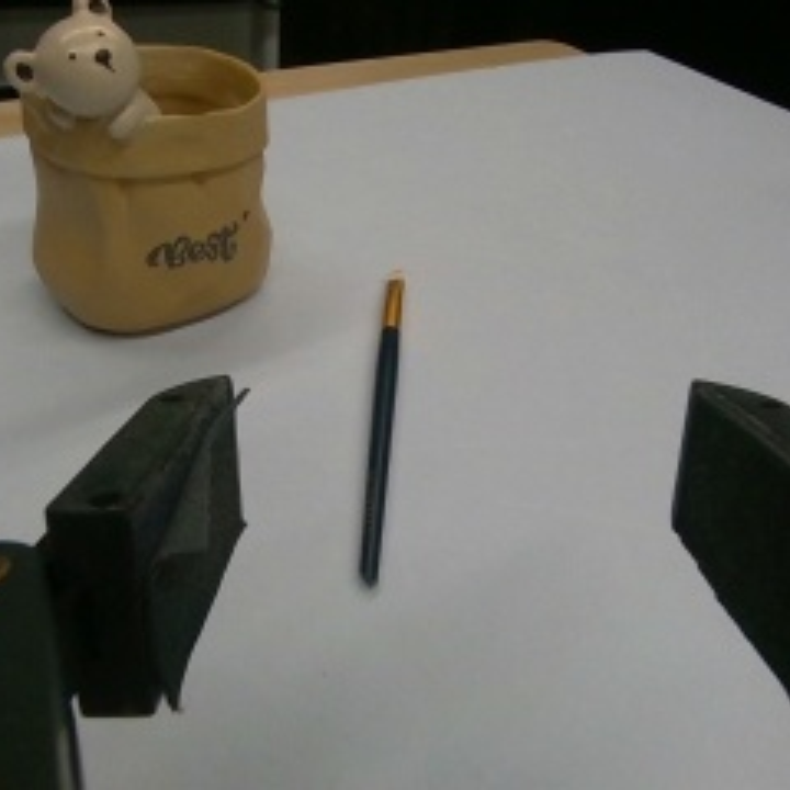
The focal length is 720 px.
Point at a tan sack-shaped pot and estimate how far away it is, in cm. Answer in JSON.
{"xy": [153, 232], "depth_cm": 23.0}
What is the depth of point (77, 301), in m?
0.24
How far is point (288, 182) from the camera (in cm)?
35.9
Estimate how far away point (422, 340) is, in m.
0.27
